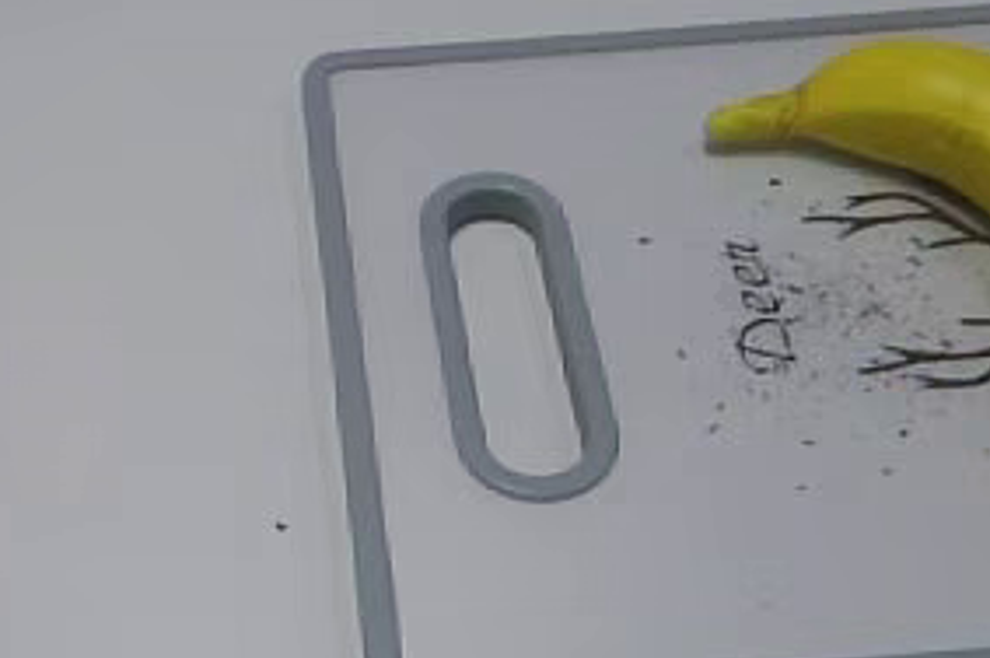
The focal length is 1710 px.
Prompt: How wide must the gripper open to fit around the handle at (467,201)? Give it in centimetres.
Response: Best guess: 4.0 centimetres.

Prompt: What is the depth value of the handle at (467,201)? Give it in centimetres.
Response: 47.7 centimetres from the camera.

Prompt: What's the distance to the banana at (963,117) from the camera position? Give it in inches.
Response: The depth is 17.8 inches.

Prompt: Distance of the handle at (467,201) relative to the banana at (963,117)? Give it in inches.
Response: Best guess: 5.2 inches.

